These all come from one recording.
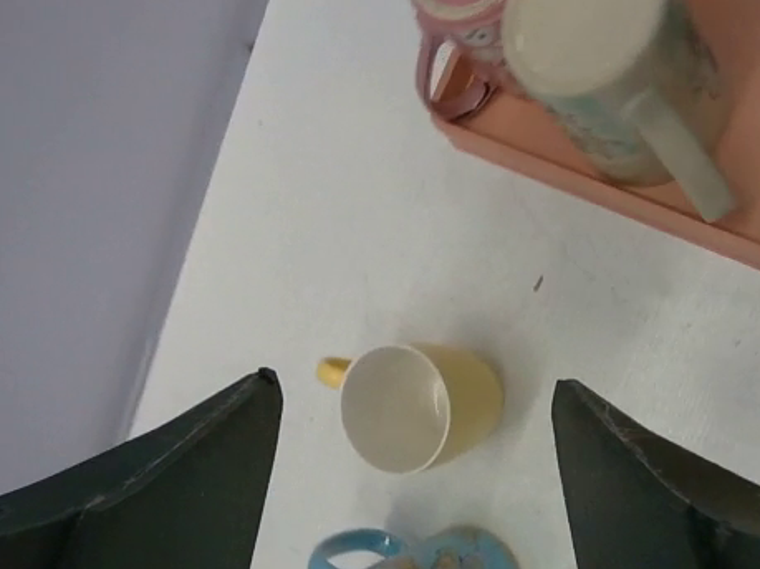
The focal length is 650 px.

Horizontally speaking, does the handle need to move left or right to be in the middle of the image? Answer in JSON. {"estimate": "left"}
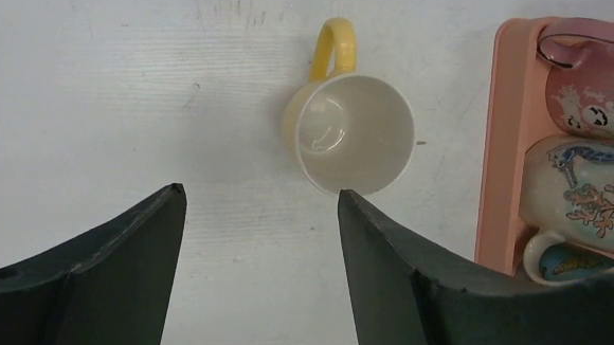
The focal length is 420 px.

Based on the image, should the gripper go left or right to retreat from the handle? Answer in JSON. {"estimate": "left"}
